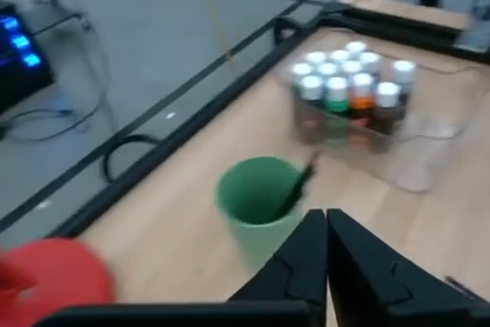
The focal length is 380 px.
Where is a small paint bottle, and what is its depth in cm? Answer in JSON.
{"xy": [337, 92], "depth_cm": 49.4}
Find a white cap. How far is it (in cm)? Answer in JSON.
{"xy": [387, 88], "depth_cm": 48.2}
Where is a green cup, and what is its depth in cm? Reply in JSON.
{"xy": [256, 182], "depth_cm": 39.1}
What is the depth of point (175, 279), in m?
0.42
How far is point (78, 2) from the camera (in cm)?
301.7
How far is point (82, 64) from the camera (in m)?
2.37
